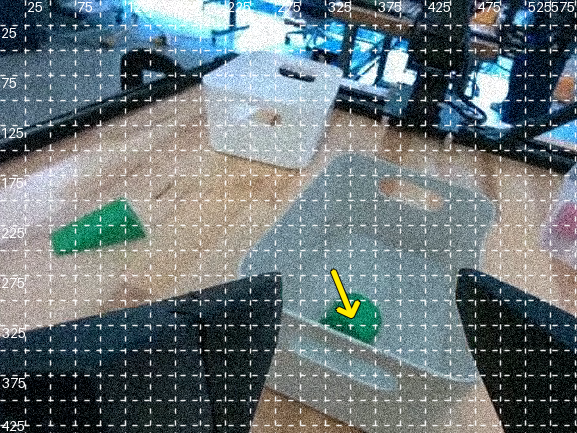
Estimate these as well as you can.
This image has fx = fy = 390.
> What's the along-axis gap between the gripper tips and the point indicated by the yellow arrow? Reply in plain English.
Projected onto the approach axis, the distance from the fingertips to the point indicated by the yellow arrow comes to 5.4 inches.
